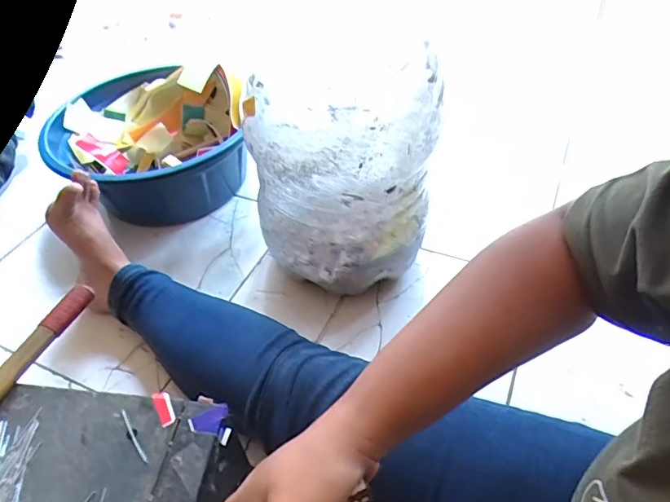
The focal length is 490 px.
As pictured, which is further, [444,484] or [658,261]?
[444,484]

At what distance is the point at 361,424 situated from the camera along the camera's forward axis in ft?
0.935

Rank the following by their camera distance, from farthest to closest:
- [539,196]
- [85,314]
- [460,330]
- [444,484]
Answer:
[539,196] → [85,314] → [444,484] → [460,330]

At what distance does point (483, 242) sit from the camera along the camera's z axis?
1.062 m

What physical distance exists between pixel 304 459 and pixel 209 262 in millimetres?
535

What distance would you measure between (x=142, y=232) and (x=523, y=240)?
694 millimetres

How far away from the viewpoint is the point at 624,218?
26.5 centimetres

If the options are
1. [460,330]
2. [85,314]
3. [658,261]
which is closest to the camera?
[658,261]

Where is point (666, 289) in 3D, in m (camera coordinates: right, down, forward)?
(0.157, 0.018, 0.231)

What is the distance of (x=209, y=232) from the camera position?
0.818 m

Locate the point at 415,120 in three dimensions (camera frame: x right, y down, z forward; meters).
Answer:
(0.085, -0.139, 0.521)

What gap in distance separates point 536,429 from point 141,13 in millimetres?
1672

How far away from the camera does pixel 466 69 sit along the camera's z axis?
0.529 metres

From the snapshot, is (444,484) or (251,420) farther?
(251,420)

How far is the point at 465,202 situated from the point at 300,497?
2.502ft

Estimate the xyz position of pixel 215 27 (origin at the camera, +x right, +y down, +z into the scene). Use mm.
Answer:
(-380, -711, 1556)

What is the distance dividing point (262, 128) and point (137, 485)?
1.171 ft

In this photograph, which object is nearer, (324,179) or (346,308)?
(324,179)

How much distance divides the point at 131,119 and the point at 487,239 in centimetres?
75.8

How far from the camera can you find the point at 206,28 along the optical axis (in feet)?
5.160

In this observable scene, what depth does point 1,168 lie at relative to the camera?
0.928 metres

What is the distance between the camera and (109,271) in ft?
2.148

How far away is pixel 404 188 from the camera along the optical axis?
0.582m
